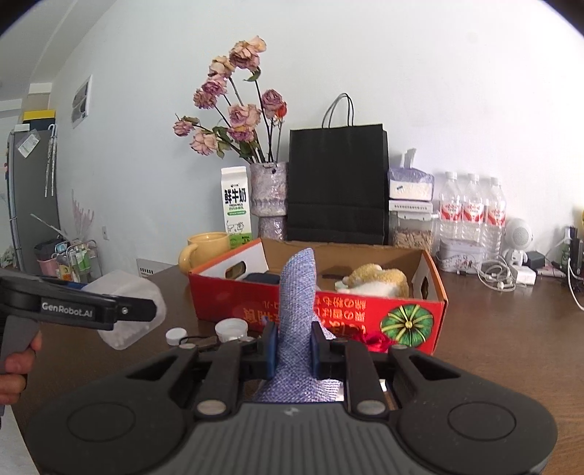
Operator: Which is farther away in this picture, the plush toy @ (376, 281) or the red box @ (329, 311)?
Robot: The plush toy, it's more distant.
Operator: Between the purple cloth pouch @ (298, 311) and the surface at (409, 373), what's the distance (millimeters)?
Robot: I get 74 millimeters.
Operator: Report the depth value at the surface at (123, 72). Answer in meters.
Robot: The surface at (123, 72) sits about 1.024 meters away.
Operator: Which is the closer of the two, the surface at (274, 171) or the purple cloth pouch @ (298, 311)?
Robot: That would be the purple cloth pouch @ (298, 311).
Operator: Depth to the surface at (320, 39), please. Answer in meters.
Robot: About 0.612 meters from the camera.
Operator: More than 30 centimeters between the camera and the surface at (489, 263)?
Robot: Yes.
